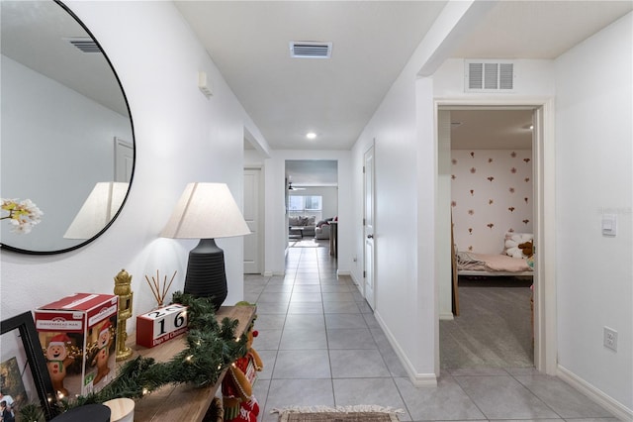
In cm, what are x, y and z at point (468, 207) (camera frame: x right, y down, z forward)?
(284, -6, 536)

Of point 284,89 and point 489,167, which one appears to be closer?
point 284,89

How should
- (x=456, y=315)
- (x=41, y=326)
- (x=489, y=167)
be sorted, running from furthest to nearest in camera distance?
(x=489, y=167) > (x=456, y=315) > (x=41, y=326)

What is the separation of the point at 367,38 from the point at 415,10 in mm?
352

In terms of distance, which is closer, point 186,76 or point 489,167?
point 186,76

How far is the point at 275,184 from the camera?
5.39 meters

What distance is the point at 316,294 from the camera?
4199 millimetres

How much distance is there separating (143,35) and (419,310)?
2227 mm

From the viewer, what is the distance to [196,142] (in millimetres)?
1800

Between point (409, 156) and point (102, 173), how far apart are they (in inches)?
74.2

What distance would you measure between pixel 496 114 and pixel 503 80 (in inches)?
64.4

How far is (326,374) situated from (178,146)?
188 cm

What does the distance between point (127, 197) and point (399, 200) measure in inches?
77.5

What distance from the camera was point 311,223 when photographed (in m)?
12.6

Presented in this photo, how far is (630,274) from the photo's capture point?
64.6 inches

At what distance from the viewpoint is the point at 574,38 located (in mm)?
1876

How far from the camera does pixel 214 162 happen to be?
6.95 feet

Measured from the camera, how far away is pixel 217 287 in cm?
139

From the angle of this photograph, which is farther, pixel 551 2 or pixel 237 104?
pixel 237 104

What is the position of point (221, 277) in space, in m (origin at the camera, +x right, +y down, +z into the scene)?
(-0.47, 0.33, 1.41)

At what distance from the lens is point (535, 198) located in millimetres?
2189

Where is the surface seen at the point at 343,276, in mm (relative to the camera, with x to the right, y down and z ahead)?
(507, 1225, 5324)

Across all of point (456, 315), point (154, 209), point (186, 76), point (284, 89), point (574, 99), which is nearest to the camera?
point (154, 209)
